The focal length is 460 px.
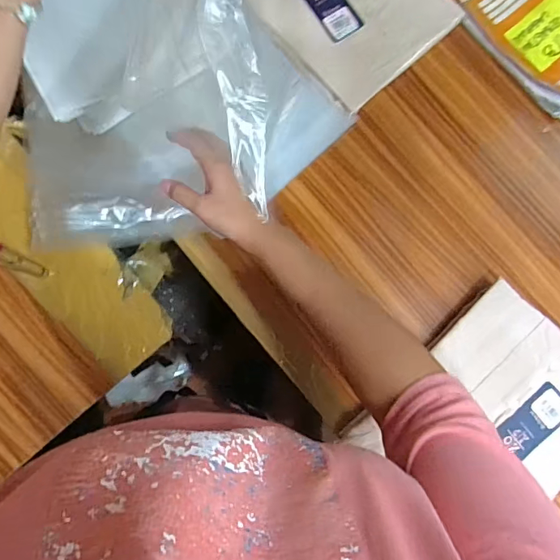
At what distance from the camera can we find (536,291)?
1.836 ft

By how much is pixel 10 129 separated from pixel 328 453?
536 mm

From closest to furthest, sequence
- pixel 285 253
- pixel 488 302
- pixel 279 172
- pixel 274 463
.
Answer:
pixel 274 463
pixel 285 253
pixel 488 302
pixel 279 172

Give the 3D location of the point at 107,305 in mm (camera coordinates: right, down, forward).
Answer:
(-198, 29, 532)

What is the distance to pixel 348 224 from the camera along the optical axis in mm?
560

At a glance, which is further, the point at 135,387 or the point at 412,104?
the point at 135,387

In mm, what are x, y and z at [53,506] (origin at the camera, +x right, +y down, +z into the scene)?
(-101, 102, 207)

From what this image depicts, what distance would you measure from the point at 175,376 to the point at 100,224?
89.0 cm

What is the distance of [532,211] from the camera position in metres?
0.576

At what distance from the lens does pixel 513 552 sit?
0.226 metres

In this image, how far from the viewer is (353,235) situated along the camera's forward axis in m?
0.559

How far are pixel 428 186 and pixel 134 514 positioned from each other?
50.0 centimetres

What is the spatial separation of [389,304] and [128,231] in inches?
12.58

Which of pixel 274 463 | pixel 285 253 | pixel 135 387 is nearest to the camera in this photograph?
pixel 274 463

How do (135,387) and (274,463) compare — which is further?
(135,387)

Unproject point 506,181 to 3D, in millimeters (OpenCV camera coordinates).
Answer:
(292, -126, 581)

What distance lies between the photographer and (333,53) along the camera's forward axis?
0.573m

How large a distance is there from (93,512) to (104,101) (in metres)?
0.476

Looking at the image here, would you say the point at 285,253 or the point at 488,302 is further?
the point at 488,302

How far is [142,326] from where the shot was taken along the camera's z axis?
0.531m

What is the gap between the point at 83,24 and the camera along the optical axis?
1.651 feet

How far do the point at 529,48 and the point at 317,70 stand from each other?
29.4cm

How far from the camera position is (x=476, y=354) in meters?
0.511
